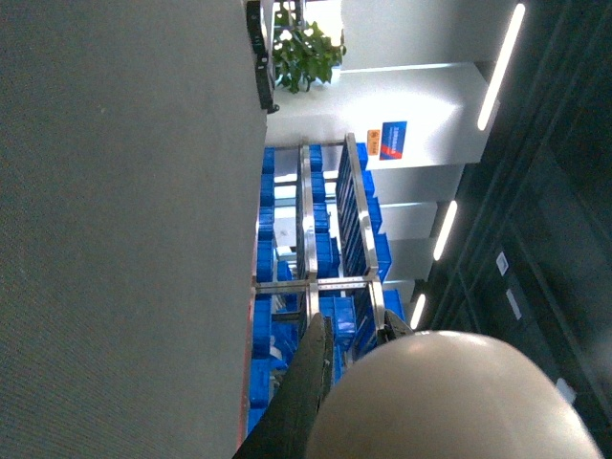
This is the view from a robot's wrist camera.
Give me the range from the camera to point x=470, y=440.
6.2 cm
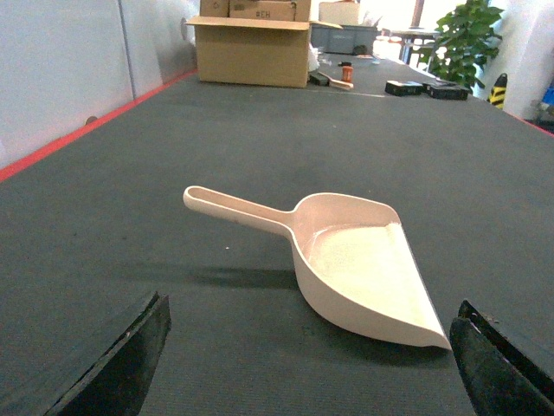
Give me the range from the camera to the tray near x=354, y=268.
42.0 cm
